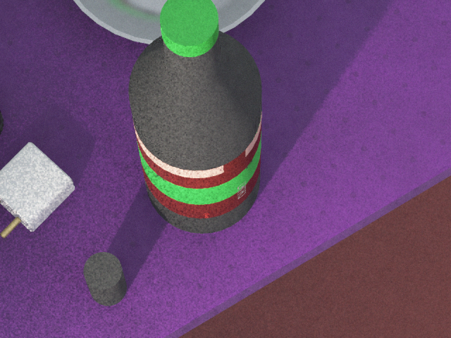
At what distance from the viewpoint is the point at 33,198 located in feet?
4.09

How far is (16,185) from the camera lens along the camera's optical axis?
125.0 cm

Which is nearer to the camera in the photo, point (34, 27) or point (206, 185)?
point (206, 185)

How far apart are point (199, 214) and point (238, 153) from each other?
109 mm

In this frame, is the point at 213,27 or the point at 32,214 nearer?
the point at 213,27

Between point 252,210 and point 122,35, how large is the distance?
14.4 cm

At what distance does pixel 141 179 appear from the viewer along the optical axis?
1277mm

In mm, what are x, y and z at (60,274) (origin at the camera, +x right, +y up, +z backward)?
(-107, -69, -1260)

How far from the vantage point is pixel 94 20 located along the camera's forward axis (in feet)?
4.19

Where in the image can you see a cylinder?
[105, 279]

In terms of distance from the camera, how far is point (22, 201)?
1247mm

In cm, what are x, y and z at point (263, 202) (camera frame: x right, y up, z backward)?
(2.5, -2.2, -127.2)

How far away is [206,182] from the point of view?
1.15 meters

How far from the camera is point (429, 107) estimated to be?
128.9 centimetres

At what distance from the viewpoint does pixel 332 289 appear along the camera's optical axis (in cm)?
201.8

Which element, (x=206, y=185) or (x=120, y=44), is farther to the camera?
(x=120, y=44)

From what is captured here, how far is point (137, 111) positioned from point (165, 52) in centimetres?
7.7

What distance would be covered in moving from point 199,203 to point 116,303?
0.11 meters
